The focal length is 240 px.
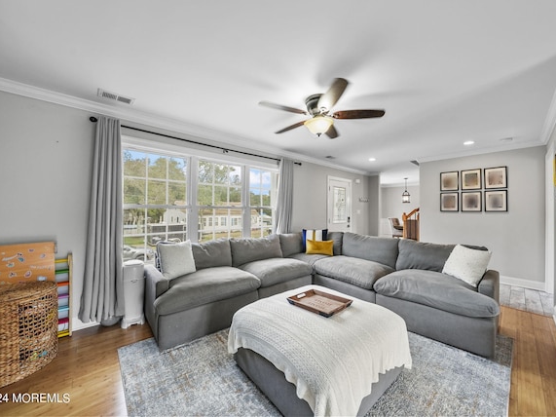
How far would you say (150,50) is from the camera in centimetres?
189

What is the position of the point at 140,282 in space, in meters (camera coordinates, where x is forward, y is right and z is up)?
(2.76, -1.52, -0.81)

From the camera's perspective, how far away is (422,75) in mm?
2118

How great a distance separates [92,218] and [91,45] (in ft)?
5.53

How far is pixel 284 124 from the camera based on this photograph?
3.42 meters

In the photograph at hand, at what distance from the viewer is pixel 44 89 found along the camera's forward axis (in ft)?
8.14

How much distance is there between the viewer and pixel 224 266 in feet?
10.8

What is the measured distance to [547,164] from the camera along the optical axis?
369 cm

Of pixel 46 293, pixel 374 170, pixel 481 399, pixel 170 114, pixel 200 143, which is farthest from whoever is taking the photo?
pixel 374 170

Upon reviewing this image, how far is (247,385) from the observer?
179 centimetres

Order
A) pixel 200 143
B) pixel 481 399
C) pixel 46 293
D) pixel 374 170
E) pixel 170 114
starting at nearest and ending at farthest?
pixel 481 399 → pixel 46 293 → pixel 170 114 → pixel 200 143 → pixel 374 170

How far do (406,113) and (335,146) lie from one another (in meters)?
1.65

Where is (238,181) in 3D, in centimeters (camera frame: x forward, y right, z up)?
(425, -68, 46)

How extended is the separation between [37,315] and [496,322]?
3.99 meters

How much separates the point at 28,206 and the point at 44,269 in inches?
25.3

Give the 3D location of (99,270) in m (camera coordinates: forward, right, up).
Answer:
(2.71, -1.92, -0.67)

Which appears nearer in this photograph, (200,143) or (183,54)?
(183,54)

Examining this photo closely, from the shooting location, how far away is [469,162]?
464cm

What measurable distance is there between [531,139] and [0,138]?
688cm

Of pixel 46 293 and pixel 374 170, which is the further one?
pixel 374 170

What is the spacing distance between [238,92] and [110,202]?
186cm

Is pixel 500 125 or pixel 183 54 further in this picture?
pixel 500 125

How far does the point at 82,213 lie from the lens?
273cm
